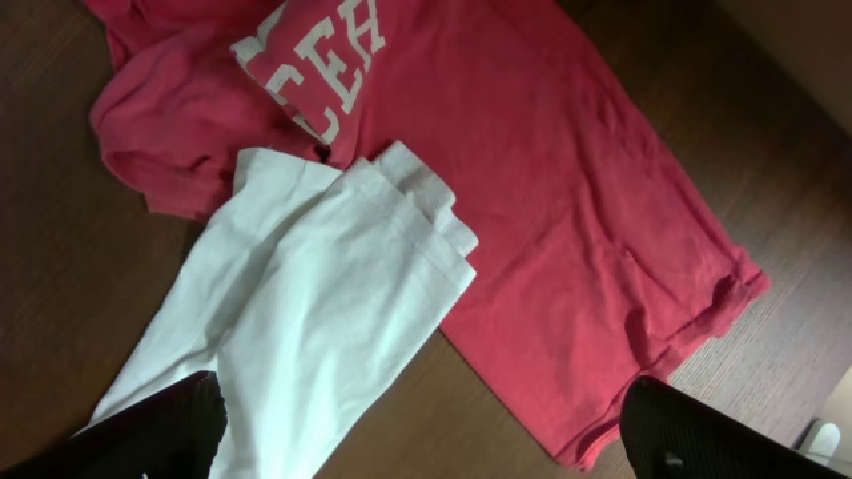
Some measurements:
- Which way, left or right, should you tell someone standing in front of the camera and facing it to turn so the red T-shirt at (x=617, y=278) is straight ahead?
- Left.
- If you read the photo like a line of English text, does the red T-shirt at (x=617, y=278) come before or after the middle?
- After.
